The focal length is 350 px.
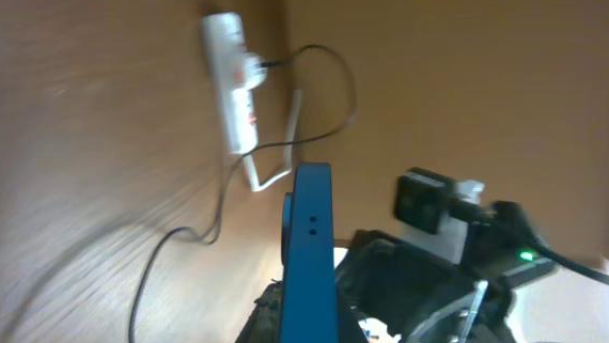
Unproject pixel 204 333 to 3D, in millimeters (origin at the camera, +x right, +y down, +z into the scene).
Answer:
(-139, 226, 478)

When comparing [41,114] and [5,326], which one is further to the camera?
[41,114]

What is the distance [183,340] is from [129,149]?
24.7 cm

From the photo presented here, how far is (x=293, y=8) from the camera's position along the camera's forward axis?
2.750ft

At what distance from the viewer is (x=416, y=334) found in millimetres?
208

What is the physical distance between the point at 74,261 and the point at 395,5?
761 millimetres

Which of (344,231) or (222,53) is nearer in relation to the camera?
(222,53)

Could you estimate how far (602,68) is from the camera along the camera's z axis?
0.693 metres

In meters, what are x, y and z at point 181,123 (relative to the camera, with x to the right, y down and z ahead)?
(-0.152, -0.059, 0.433)

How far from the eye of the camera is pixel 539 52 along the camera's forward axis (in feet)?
2.351

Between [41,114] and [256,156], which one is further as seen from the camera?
[256,156]

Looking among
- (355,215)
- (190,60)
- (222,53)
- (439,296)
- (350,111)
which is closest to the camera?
(439,296)

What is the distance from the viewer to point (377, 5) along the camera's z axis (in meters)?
0.779

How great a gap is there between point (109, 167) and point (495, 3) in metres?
0.774

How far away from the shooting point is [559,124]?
29.55 inches

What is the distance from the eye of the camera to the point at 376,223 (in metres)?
0.967

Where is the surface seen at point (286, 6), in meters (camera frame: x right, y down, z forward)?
(-0.042, -0.393, 0.838)

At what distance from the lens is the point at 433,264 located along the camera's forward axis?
27.2cm

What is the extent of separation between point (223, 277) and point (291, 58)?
1.855 feet

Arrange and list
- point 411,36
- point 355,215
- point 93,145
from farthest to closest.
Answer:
1. point 355,215
2. point 411,36
3. point 93,145

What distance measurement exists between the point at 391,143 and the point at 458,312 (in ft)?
2.209

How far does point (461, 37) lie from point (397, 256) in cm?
64.5

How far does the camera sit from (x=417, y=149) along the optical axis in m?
0.860
